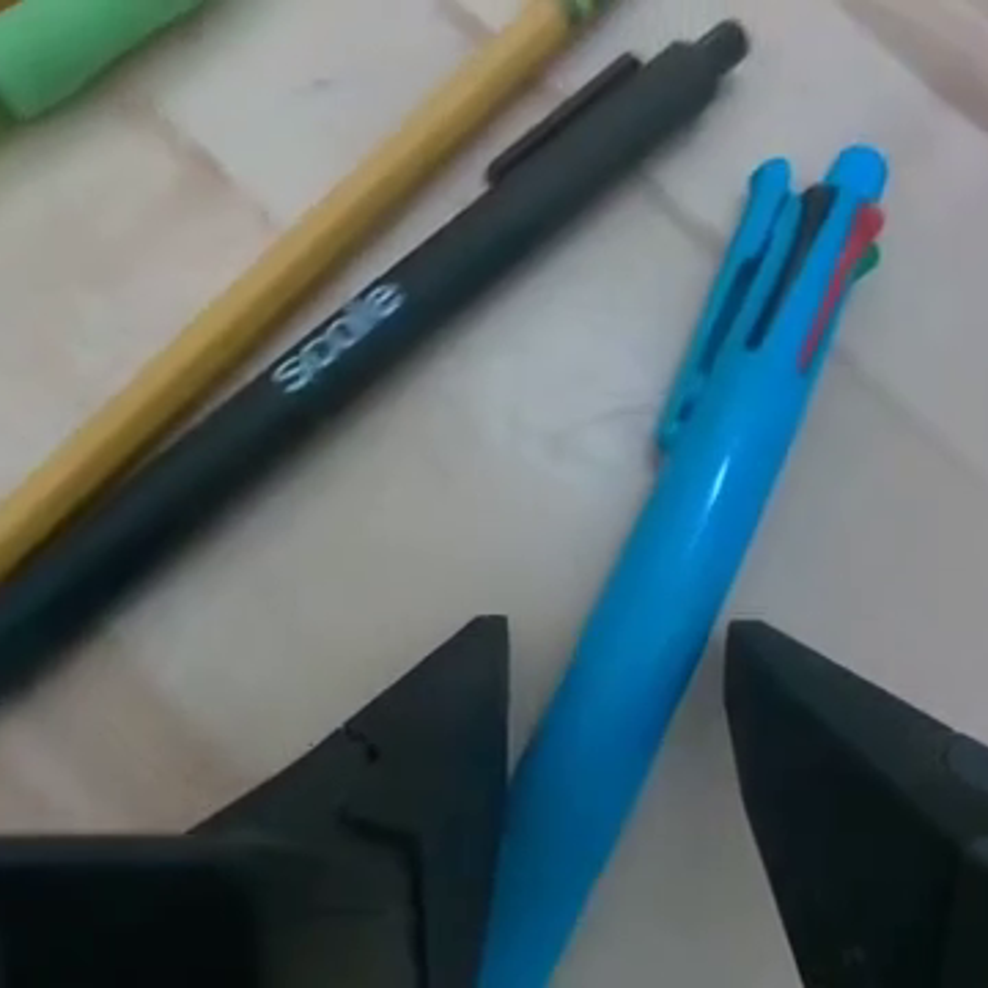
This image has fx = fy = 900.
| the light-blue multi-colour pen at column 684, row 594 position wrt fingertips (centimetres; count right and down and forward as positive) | 0.6, -1.0, -0.5 |
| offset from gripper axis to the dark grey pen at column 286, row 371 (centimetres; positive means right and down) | -4.0, -3.3 |
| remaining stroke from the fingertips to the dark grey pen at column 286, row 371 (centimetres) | 0.9 |
